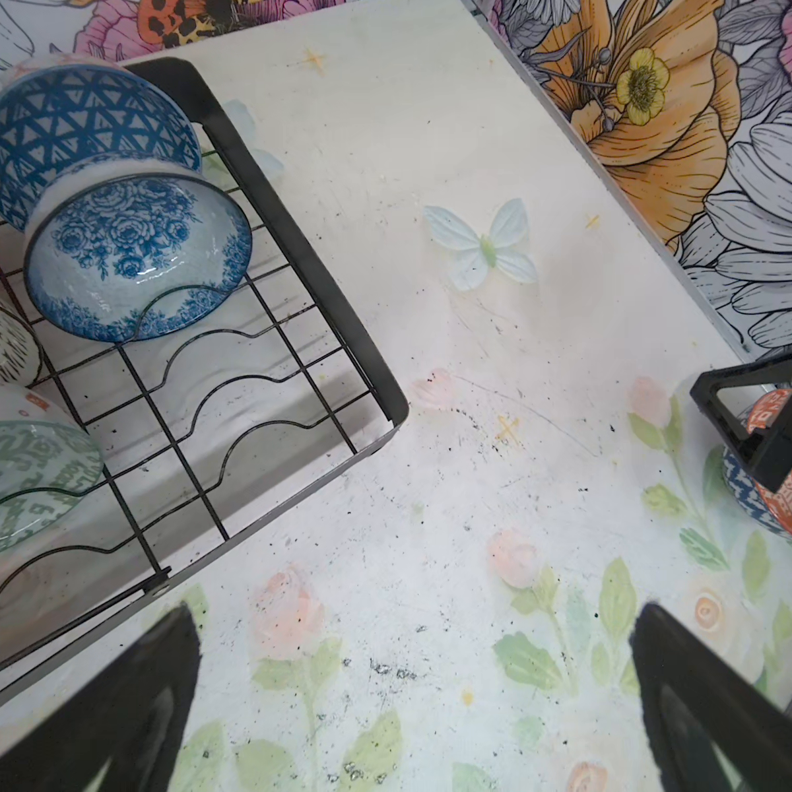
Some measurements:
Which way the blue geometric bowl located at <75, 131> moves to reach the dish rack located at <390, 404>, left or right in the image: right.
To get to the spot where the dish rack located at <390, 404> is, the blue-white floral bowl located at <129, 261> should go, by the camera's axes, 170 millimetres to the right, 87 millimetres down and 3 millimetres back.
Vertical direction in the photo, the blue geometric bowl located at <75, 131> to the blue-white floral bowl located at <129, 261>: down.
